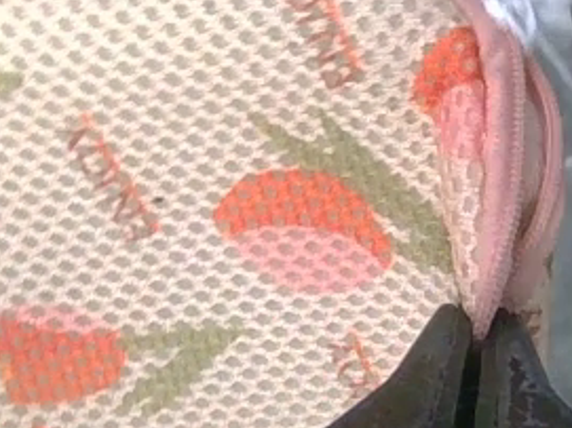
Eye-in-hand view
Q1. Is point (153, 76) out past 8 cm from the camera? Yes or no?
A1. yes

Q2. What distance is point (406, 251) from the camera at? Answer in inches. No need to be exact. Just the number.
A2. 6

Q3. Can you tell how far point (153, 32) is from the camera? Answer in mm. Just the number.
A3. 150

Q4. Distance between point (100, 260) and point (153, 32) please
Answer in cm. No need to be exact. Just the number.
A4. 4

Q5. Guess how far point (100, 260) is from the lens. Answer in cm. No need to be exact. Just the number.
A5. 17

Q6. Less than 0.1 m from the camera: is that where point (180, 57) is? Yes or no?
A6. no

